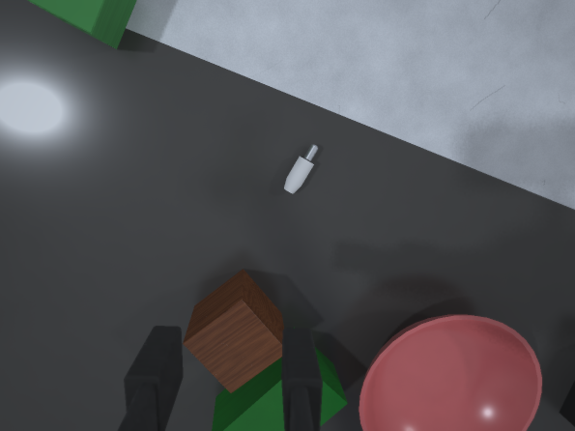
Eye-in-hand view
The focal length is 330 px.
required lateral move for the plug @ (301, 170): Right
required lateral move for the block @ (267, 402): Right
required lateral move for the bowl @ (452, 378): Right
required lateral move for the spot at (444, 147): Right
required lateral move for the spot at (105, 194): Left
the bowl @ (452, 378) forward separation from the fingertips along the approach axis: 0.128 m
